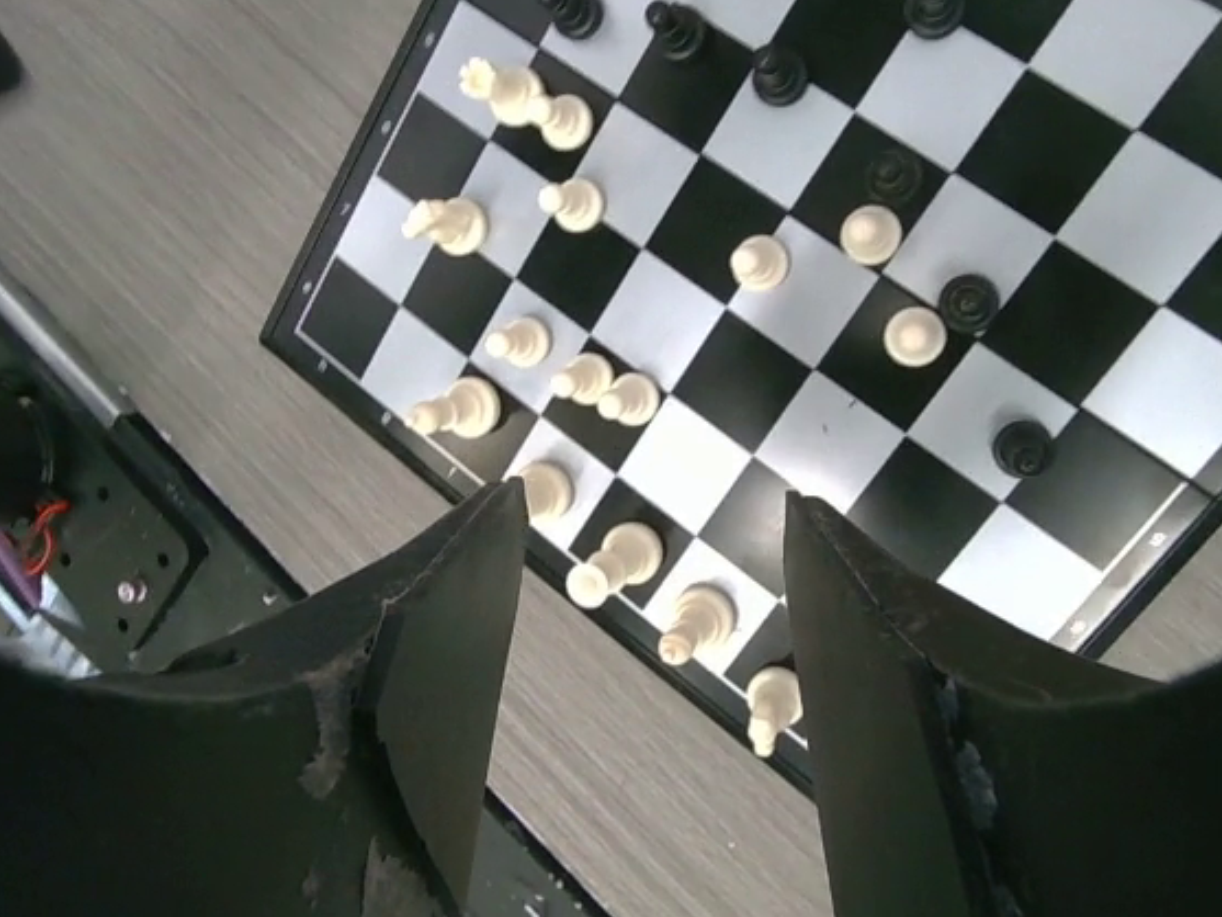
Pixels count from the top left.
- the black-and-white checkered chessboard @ (x=1137, y=143) distance from the small cream-white plastic pawn @ (x=703, y=610): 7 inches
- larger camera distance the black-and-white checkered chessboard @ (x=1137, y=143) or the small cream-white plastic pawn @ (x=703, y=610): the small cream-white plastic pawn
- the square @ (x=1021, y=161) physical width: 1 inch
- the square @ (x=1021, y=161) camera distance: 9 inches
